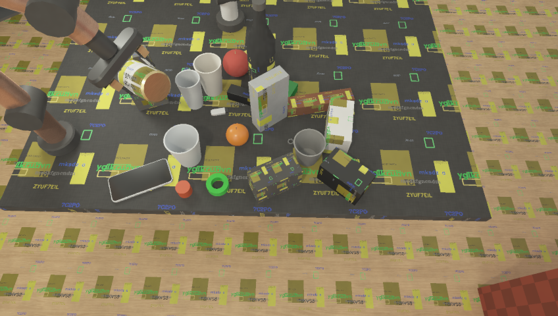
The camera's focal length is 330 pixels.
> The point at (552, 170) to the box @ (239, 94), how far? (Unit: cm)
~155.6 cm.
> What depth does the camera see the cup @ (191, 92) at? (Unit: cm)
~90.1 cm.
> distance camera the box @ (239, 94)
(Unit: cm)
~96.3 cm.
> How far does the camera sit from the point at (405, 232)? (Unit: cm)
~142.6 cm.
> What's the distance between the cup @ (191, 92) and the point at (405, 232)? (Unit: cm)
~105.9 cm.
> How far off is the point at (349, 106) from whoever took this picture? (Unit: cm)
~89.5 cm.
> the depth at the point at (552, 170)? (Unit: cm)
~157.5 cm.
